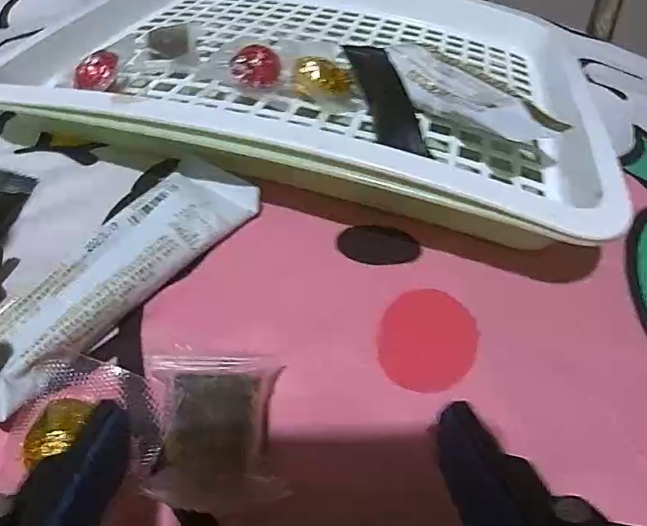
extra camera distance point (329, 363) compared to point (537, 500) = 8 centimetres
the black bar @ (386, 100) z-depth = 22 centimetres
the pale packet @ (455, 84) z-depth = 23 centimetres
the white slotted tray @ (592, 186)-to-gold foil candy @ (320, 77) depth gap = 4 centimetres
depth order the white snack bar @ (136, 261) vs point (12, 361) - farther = The white snack bar @ (136, 261)
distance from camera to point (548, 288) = 18 centimetres
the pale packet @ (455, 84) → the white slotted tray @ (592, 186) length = 8 centimetres
